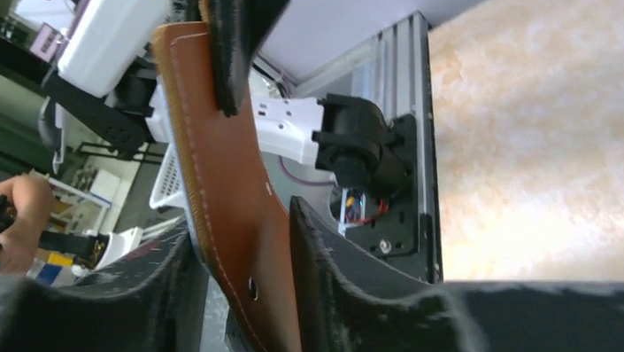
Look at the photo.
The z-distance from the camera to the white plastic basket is 846 mm.
